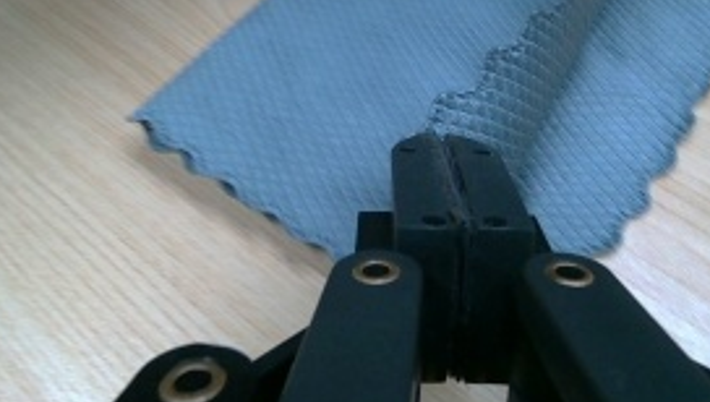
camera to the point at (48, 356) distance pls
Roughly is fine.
129 millimeters, roughly.
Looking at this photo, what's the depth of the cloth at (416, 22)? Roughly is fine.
That's 168 millimeters.
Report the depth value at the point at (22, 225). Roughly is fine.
Close to 148 millimeters.
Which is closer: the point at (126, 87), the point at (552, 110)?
The point at (552, 110) is nearer the lens.
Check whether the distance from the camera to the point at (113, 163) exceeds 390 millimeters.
No.
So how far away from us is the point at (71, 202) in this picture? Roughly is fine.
Maybe 150 millimeters.
